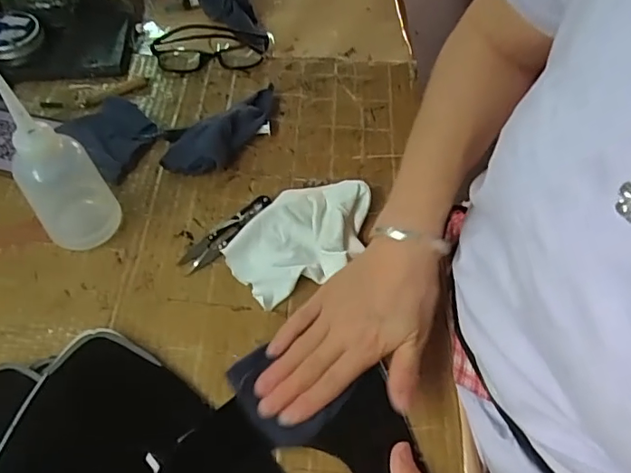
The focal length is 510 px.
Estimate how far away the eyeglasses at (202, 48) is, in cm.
57.8
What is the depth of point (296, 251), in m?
0.449
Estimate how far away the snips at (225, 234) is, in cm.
46.7
